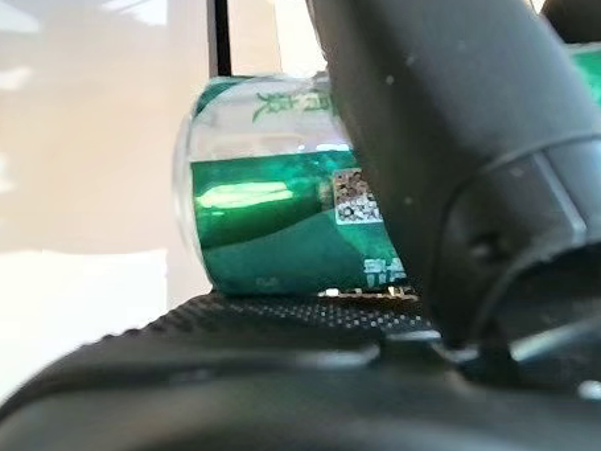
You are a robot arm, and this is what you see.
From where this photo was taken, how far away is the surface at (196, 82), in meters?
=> 0.323 m
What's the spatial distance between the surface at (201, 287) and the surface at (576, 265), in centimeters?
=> 25.8 cm
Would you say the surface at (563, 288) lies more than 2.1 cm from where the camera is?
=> yes
